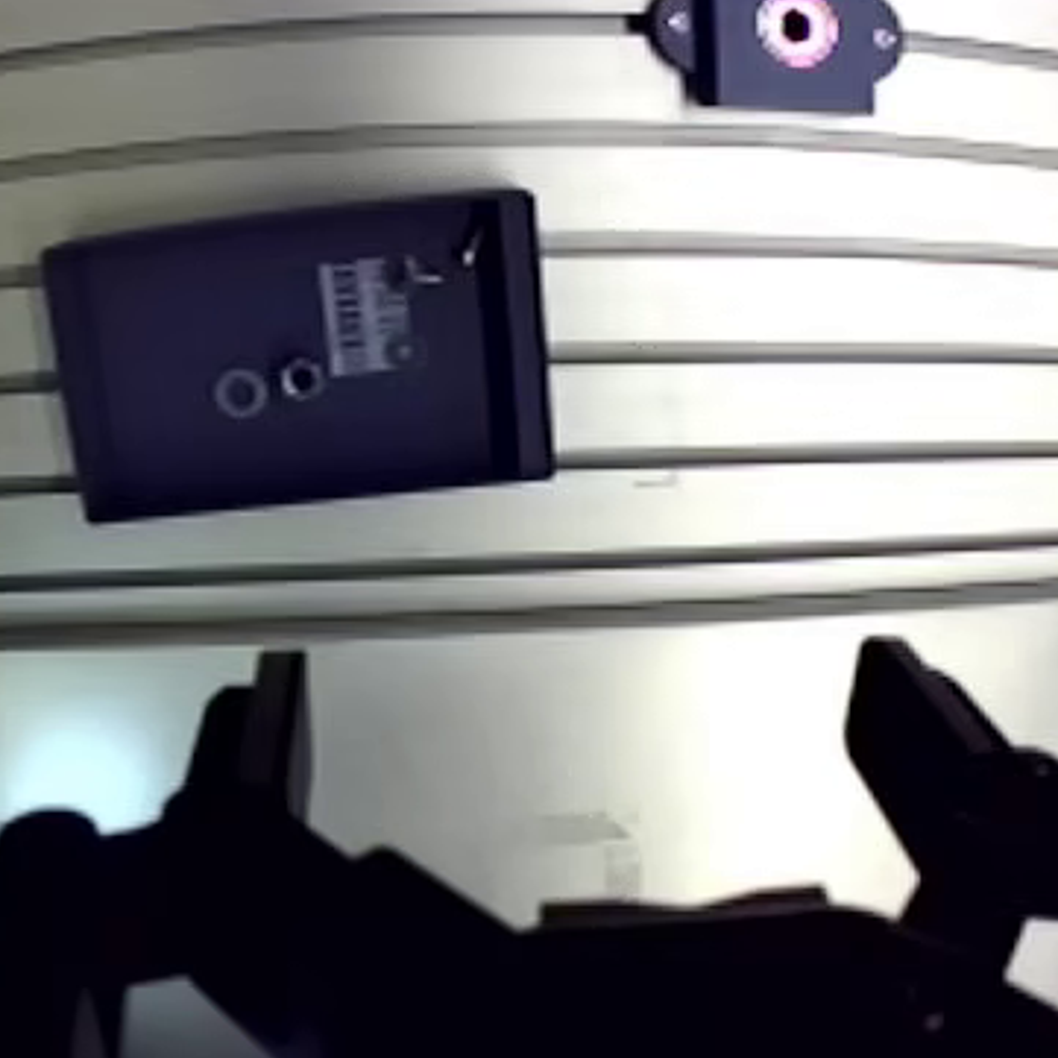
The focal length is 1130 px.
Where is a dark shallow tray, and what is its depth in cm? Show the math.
Location: (150, 435)
Opposite edges: (58, 381), (544, 331)
Apparent size = sqrt((544 - 58)^2 + (381 - 331)^2) = 489 px
Physical size: about 21.1 cm
Depth = focal length * physical size / apparent size = 1130 * 21.1 / 489 = 48.8 cm
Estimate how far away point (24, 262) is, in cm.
48.3
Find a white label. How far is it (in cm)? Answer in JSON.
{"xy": [367, 297], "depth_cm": 48.3}
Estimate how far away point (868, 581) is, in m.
0.54
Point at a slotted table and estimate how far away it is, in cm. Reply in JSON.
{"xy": [854, 449], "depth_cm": 51.6}
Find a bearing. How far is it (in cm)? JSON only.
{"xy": [244, 394], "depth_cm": 49.8}
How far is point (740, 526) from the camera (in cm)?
52.7
